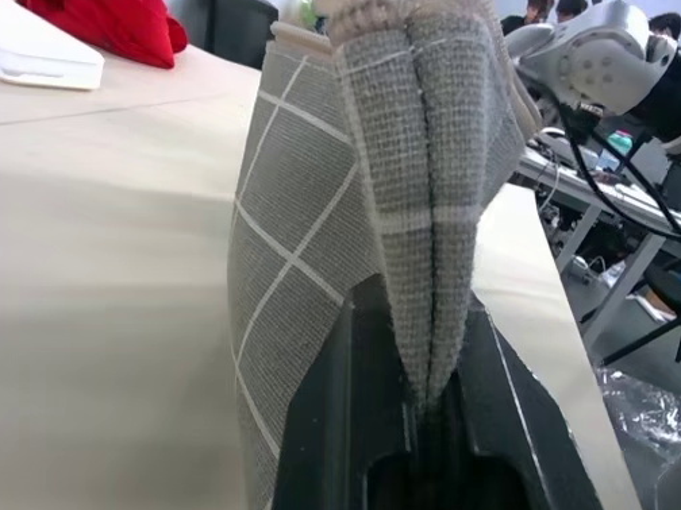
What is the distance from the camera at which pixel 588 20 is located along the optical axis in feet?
1.09

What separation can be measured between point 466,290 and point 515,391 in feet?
0.04

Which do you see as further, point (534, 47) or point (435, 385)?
point (534, 47)

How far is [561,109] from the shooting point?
36.1 centimetres

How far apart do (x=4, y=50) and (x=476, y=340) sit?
1.506 ft

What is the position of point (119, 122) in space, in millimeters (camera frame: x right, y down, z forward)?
(-180, -109, 440)

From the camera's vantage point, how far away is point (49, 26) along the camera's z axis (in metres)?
0.48

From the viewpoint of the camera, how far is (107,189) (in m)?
0.33

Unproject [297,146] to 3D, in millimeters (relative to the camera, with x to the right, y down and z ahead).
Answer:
(-11, -29, 141)

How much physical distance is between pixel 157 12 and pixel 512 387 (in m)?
0.66

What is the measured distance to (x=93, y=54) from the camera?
461 mm

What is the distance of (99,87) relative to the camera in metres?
0.51

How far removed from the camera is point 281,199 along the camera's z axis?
0.455 ft

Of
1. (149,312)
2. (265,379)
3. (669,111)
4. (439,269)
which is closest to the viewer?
(439,269)

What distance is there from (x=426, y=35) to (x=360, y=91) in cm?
1.0

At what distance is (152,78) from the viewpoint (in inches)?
23.70

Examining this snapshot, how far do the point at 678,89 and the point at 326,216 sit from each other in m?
0.31

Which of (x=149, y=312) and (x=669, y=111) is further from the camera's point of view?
(x=669, y=111)

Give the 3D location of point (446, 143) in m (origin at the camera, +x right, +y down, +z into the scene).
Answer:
(0.013, -0.013, 0.063)

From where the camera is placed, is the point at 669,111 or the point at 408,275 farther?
the point at 669,111

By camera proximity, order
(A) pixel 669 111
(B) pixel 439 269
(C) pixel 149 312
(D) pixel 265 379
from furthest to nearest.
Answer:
(A) pixel 669 111 → (C) pixel 149 312 → (D) pixel 265 379 → (B) pixel 439 269

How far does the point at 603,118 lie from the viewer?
35.3cm
